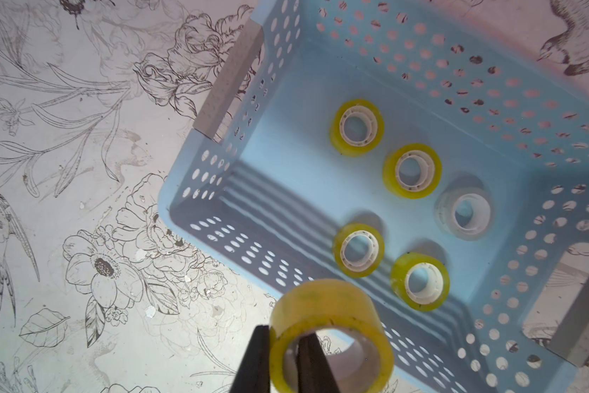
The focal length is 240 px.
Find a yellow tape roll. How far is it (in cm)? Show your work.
Position in the image: (417, 152)
Endpoints: (384, 164), (440, 177)
Size in pixels = sqrt((440 - 384)**2 + (177 - 164)**2) = 57 px
True size ~ 5.1 cm
Distance = focal length * true size / size in pixels = 240 * 5.1 / 57 = 21.5 cm
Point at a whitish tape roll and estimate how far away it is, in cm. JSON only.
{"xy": [471, 197], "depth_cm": 22.6}
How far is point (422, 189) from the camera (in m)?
0.22
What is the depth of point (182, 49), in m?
0.25
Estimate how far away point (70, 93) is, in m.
0.25
